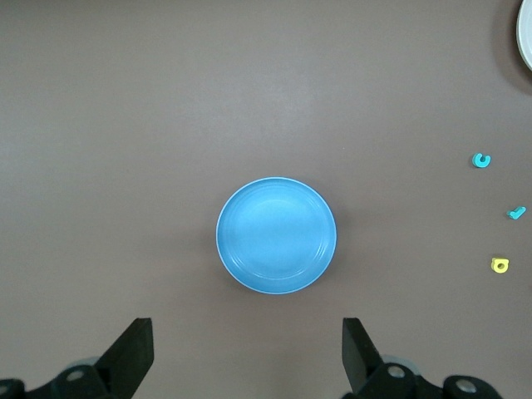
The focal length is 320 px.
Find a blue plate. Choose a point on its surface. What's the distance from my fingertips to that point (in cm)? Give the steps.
Where the fingertips would meet: at (248, 324), depth ≈ 16.4 cm
Blue plate: at (276, 229), depth ≈ 54.7 cm
Forward = object depth - fingertip depth = 54.7 - 16.4 = 38.3 cm
Right of the fingertips ≈ 2.4 cm
Down from the fingertips ≈ -1.8 cm
Straight-line distance = sqrt(forward^2 + right^2 + down^2) = sqrt(38.3^2 + 2.4^2 + (-1.8)^2) = 38.4 cm
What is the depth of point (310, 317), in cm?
57.3
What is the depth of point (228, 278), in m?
0.566
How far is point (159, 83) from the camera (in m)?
0.520
